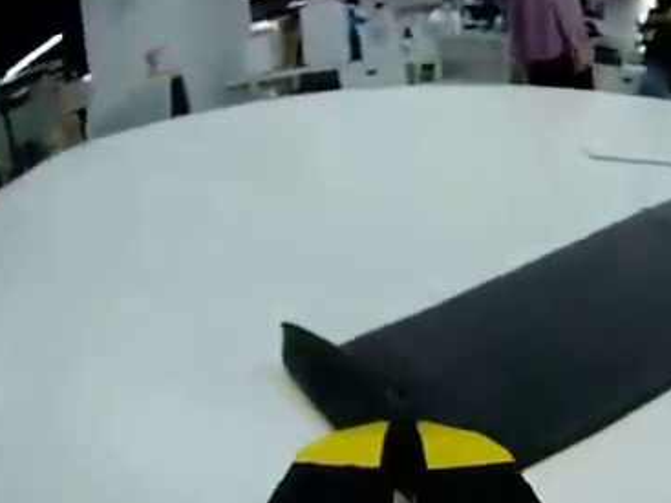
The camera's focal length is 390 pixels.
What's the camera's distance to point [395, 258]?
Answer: Approx. 24.4 cm.
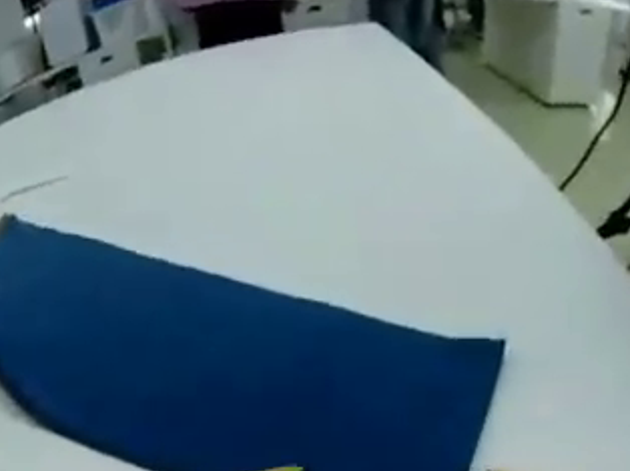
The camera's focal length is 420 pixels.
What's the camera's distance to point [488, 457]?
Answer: Approx. 12.5 cm.
